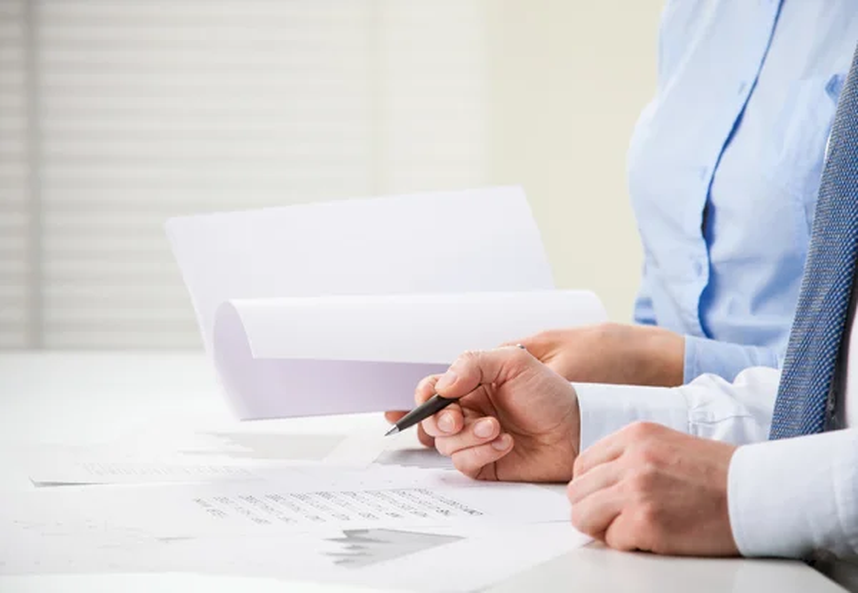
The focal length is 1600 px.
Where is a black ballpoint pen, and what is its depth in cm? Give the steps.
Pixel: (423, 410)
Edge pixels: (385, 435), (524, 347)
Size in pixels = √((524 − 385)² + (435 − 347)²) = 165 px
True size ≈ 10.1 cm
Distance = focal length × true size ÷ size in pixels = 1600 × 10.1 ÷ 165 = 97.9 cm
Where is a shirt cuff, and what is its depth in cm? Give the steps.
Pixel: (627, 409)
Edge pixels: (581, 410), (687, 406)
Size in pixels = √((687 − 581)² + (410 − 406)²) = 106 px
True size ≈ 6.7 cm
Distance = focal length × true size ÷ size in pixels = 1600 × 6.7 ÷ 106 = 101.1 cm
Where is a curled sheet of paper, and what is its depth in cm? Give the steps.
Pixel: (373, 265)
Edge pixels: (198, 316), (588, 295)
Size in pixels = √((588 − 198)² + (316 − 295)²) = 391 px
True size ≈ 28.6 cm
Distance = focal length × true size ÷ size in pixels = 1600 × 28.6 ÷ 391 = 117.0 cm
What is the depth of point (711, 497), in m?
0.809
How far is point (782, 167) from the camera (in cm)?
119.4
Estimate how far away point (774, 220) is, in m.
1.202
